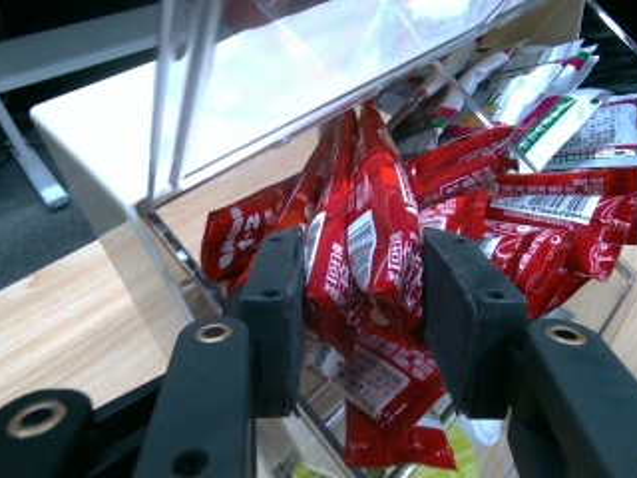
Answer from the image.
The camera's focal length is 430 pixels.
- Measured from the camera, is the spot at pixel column 506, row 150 farther than the spot at pixel column 196, row 293? (yes/no)
- Yes
- How far is the red glossy foil stick sachets located at column 377, row 230 from where the picture was taken? Roughly is fine.
- 10 cm
- Find the distance between the spot at pixel column 458, row 317 and the camera. Roughly is fine.
- 8 cm
- camera to the spot at pixel column 217, row 132 longer than camera to the spot at pixel column 215, row 355? (yes/no)
- Yes
- What is the distance between the spot at pixel column 215, row 355 and the red glossy foil stick sachets located at column 377, row 230, measured point to point? Roughly is fine.
- 5 cm
- distance from the spot at pixel column 458, row 317 to the spot at pixel column 196, row 293? Roughly is fine.
- 6 cm
- What's the distance from my viewpoint to the spot at pixel column 393, row 194? Roughly is fine.
- 11 cm
